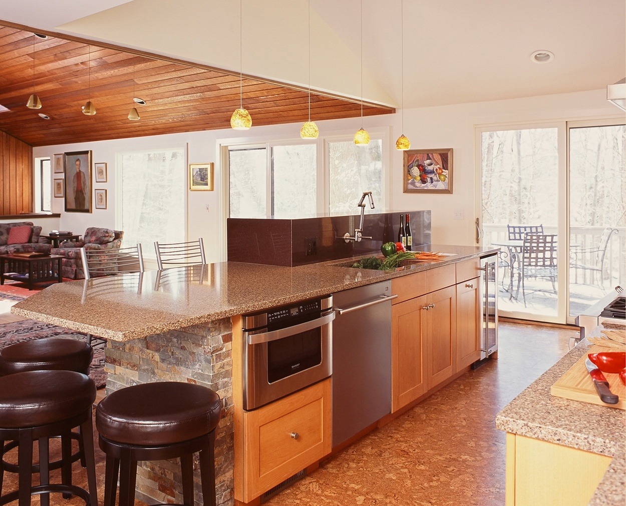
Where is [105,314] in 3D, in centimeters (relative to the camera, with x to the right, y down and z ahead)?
(-79, 23, 214)

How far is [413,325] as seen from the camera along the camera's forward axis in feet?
11.6

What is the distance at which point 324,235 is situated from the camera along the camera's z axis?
3838 millimetres

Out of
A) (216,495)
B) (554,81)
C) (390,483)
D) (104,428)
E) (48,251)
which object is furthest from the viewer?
(48,251)

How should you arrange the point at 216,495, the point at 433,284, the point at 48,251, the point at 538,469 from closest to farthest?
the point at 538,469, the point at 216,495, the point at 433,284, the point at 48,251

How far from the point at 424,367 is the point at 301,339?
1348 mm

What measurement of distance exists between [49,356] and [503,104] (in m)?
5.36

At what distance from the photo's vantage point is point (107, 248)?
926cm

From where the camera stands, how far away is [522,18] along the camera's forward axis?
195 inches

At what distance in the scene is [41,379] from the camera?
2.17m

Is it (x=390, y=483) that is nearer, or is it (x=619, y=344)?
(x=619, y=344)

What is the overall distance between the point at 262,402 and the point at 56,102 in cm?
828

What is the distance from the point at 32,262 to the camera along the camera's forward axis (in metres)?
8.28

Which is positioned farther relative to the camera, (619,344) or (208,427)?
(208,427)

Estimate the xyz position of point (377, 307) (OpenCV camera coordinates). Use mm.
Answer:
(357, 303, 3143)

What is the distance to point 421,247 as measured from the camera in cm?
496

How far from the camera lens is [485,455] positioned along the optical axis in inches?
118

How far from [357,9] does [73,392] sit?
4784 millimetres

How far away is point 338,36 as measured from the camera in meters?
6.16

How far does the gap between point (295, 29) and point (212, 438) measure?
15.5 ft

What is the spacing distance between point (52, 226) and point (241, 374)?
1094 cm

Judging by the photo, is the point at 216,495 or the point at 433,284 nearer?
the point at 216,495

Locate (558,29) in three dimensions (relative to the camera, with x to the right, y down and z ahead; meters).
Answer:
(2.17, -1.98, 5.01)
